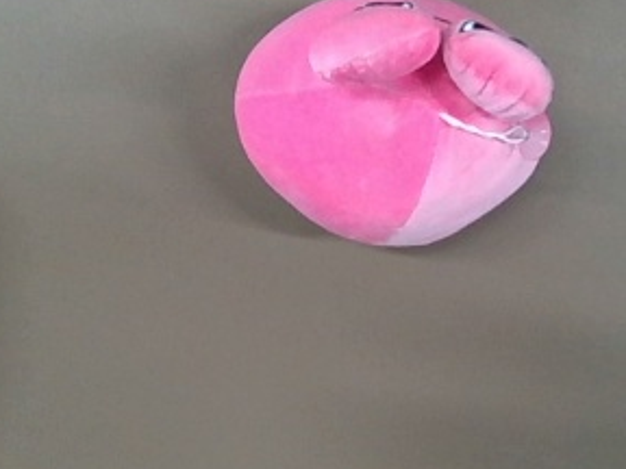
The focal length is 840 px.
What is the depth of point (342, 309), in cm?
59.1
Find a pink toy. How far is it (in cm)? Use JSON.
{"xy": [392, 107], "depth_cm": 42.8}
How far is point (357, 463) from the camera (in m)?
0.607
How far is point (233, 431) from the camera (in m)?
0.602
